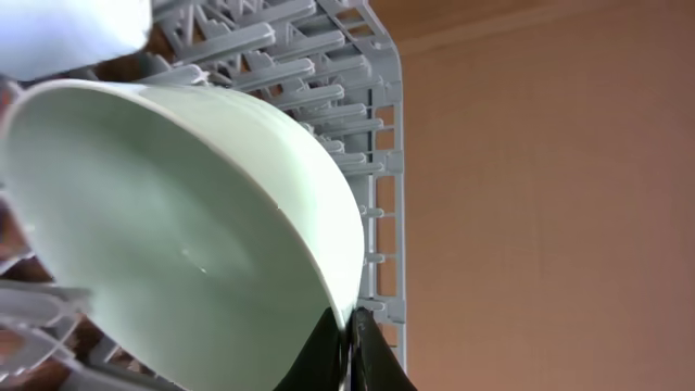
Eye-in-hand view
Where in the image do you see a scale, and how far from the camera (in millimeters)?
I'd need a view that shows the scale, and this one doesn't.
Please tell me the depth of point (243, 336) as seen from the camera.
approximately 153 mm
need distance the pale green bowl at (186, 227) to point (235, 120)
approximately 79 mm
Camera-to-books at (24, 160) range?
I can't tell, because I don't see any books.
